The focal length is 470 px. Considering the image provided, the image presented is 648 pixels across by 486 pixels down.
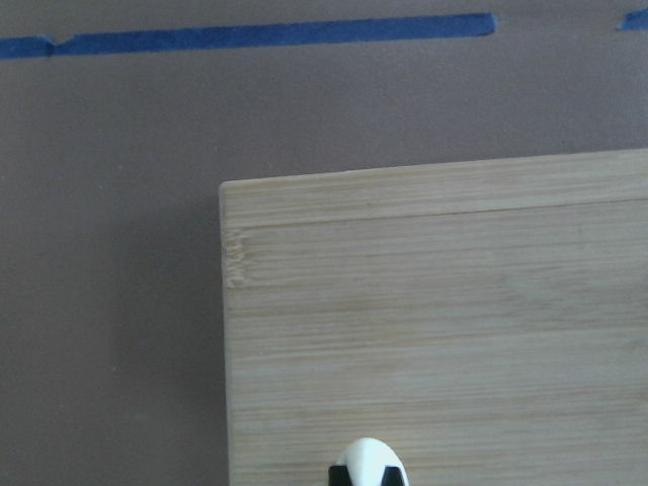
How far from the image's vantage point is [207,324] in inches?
7.64

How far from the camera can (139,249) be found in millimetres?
199

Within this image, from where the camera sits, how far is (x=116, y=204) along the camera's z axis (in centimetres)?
20.2

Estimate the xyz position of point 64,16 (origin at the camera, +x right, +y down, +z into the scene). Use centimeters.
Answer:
(-11.8, -10.2, 21.1)

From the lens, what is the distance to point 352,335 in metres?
0.174

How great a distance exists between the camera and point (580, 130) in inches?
7.71

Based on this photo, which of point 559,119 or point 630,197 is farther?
point 559,119

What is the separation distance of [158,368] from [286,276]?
69 millimetres

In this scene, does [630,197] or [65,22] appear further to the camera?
[65,22]

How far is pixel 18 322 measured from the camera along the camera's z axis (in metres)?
0.199

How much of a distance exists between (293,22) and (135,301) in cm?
13.9

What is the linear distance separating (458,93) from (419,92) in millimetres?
16

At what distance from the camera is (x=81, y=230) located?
201mm

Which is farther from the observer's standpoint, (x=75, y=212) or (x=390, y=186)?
(x=75, y=212)

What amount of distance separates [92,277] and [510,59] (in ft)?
0.661

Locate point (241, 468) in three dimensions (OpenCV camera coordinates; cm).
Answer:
(-3.1, 8.3, 17.2)

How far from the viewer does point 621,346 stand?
0.170 metres

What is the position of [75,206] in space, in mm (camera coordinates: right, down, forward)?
(-108, -15, 203)

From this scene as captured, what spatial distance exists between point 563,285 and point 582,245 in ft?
0.055

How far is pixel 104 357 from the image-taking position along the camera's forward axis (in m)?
0.195
